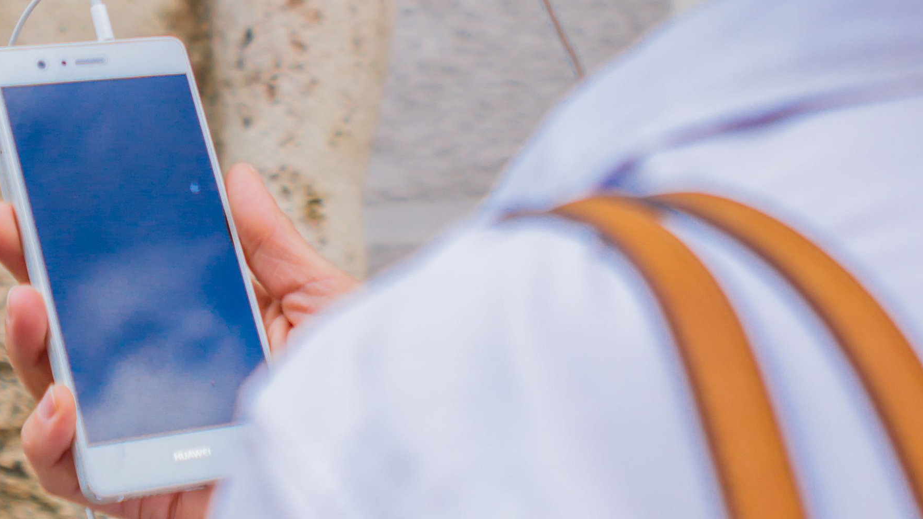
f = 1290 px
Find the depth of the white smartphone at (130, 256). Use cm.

roughly 40.4 centimetres

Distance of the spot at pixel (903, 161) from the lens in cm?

roughly 18.8 centimetres

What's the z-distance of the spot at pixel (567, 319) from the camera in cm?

roughly 18.1 centimetres

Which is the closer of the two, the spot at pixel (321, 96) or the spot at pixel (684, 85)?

the spot at pixel (684, 85)

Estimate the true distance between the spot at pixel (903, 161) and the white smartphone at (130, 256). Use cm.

roughly 25.9 centimetres

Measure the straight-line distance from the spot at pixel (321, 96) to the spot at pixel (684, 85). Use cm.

roughly 34.6 centimetres

